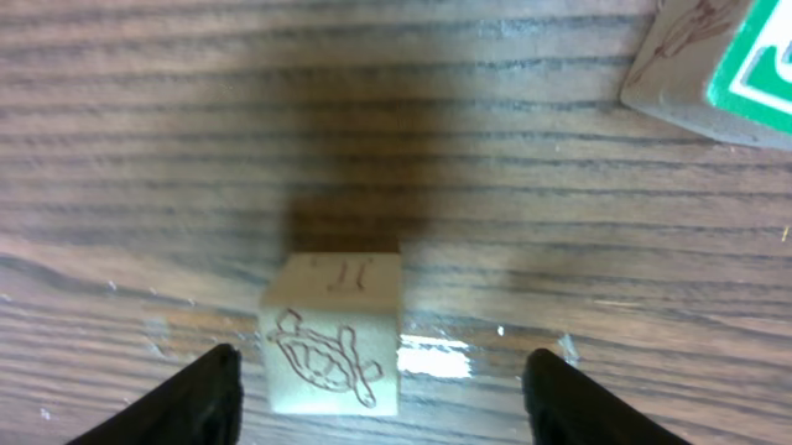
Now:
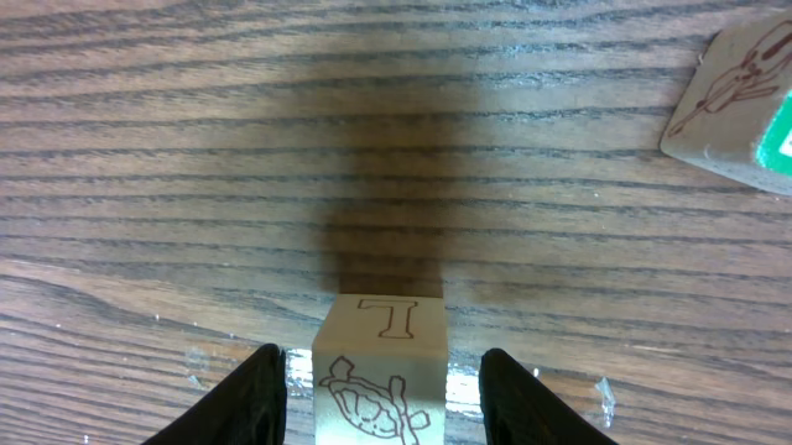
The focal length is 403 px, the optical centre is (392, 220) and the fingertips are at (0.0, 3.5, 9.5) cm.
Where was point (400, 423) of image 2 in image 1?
[352, 375]
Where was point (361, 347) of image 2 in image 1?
[310, 301]
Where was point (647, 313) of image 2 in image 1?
[608, 268]
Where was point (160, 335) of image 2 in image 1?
[116, 304]
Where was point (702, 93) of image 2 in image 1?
[660, 39]
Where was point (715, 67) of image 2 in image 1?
[673, 12]
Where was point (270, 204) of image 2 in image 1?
[225, 164]
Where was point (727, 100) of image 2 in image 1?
[682, 43]
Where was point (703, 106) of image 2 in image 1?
[660, 52]
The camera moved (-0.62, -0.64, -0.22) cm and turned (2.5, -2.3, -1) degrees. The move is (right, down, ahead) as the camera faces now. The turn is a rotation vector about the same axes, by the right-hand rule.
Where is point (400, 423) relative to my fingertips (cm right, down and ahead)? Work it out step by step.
Same point in image 1: (352, 375)
Lens distortion: small
Without the rotation = (352, 375) rotated by (-2.5, 2.3, 1) degrees = (365, 394)
Parallax in x = 365 - 400 = -35 px
Pixels from centre = 365 - 392 = -27 px
Depth = (focal length · move right - pixels from centre · move ahead) / parallax = (403 · (-0.62) - (-27) · (-0.22)) / (-35) = (-249.86 - 5.94) / (-35) = -255.8 / (-35) = 7.3 cm
Right of the camera = (x - centre x) · depth / focal length = (400 - 392) · 7.3 / 403 = 0.1 cm
Down from the camera = (y - centre y) · depth / focal length = (423 - 220) · 7.3 / 403 = 3.7 cm
From the fingertips = (right, down, depth) - fingertips = (0.1, 3.7, 7.3) - (0.0, 3.5, 9.5) = (0.1, 0.2, -2.2) cm
Is that point where the fingertips would close? yes
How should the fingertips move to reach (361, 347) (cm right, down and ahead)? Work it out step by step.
Same point in image 1: (310, 301)
Lens distortion: small
Without the rotation = (310, 301) rotated by (-2.5, 2.3, 1) degrees = (324, 317)
Parallax in x = 324 - 361 = -37 px
Pixels from centre = 324 - 392 = -68 px
Depth = (focal length · move right - pixels from centre · move ahead) / parallax = (403 · (-0.62) - (-68) · (-0.22)) / (-37) = (-249.86 - 14.96) / (-37) = -264.82 / (-37) = 7.2 cm
Right of the camera = (x - centre x) · depth / focal length = (361 - 392) · 7.2 / 403 = -0.6 cm
Down from the camera = (y - centre y) · depth / focal length = (347 - 220) · 7.2 / 403 = 2.3 cm
From the fingertips = (right, down, depth) - fingertips = (-0.6, 2.3, 7.2) - (0.0, 3.5, 9.5) = (-0.6, -1.2, -2.3) cm
Is that point where the fingertips would close? no
